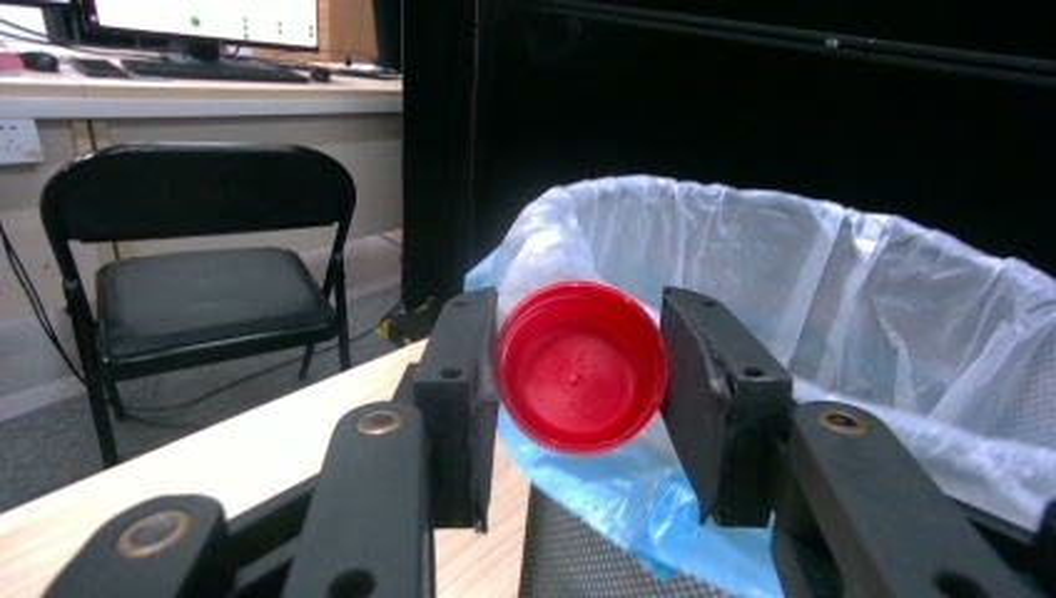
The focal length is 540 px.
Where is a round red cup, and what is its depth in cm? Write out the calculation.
Location: (581, 355)
Edges: (581, 282), (581, 452)
Apparent size = 452 - 282 = 170 px
True size ≈ 3.1 cm
Distance from the camera = focal length · true size / apparent size = 540 · 3.1 / 170 = 9.8 cm
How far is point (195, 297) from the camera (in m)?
1.049
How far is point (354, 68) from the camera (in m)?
2.028
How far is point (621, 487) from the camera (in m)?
0.153
